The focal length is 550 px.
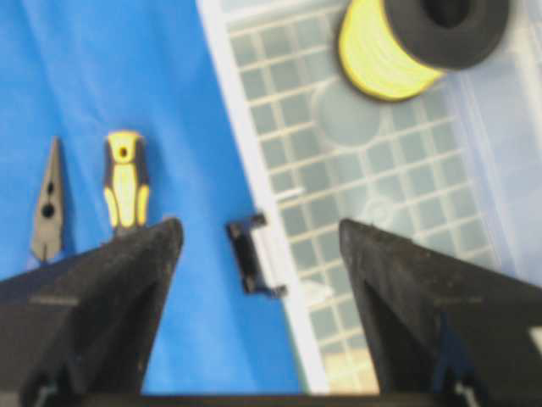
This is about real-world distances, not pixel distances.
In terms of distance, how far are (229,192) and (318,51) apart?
0.12m

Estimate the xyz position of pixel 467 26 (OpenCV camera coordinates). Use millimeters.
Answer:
(108, -100, 296)

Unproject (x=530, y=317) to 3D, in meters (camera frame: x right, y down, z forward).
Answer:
(0.040, 0.016, 0.084)

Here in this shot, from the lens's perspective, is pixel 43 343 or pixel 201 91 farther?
pixel 201 91

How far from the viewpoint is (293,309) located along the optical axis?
11.44 inches

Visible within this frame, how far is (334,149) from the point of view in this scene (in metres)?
0.38

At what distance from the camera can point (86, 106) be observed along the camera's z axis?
0.36 metres

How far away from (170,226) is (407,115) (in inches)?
10.66

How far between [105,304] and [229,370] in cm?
26.2

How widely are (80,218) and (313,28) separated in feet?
0.66

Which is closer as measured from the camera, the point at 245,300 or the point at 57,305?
the point at 57,305

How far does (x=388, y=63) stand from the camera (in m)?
0.32

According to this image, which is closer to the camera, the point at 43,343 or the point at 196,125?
the point at 43,343

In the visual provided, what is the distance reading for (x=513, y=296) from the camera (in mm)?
92

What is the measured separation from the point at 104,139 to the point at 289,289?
16.0 centimetres

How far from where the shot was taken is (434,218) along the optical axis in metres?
0.38

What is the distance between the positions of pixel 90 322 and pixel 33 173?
286mm

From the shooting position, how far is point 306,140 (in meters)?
0.37

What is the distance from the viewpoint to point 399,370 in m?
0.12

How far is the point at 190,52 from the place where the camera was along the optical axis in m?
0.36

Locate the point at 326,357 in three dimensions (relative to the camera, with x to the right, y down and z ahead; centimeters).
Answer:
(3.9, 9.7, 36.7)
